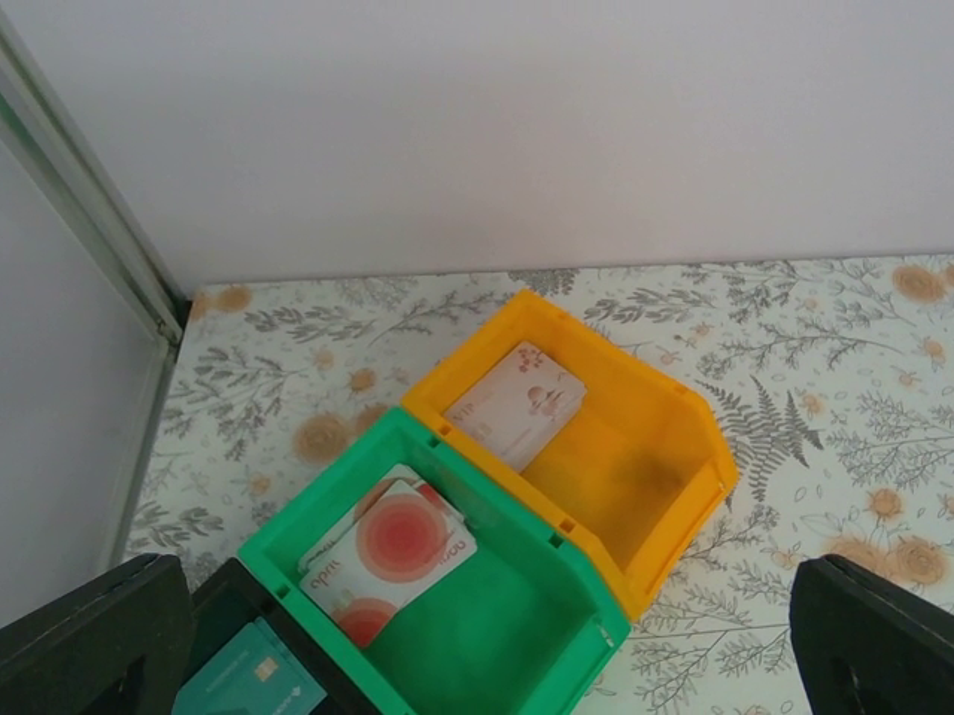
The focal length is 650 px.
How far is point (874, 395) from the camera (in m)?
0.471
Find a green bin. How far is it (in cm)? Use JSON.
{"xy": [501, 644], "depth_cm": 38.5}
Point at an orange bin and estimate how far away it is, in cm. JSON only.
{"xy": [628, 480], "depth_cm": 43.9}
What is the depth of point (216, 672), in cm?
35.6
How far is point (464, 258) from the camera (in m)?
0.538
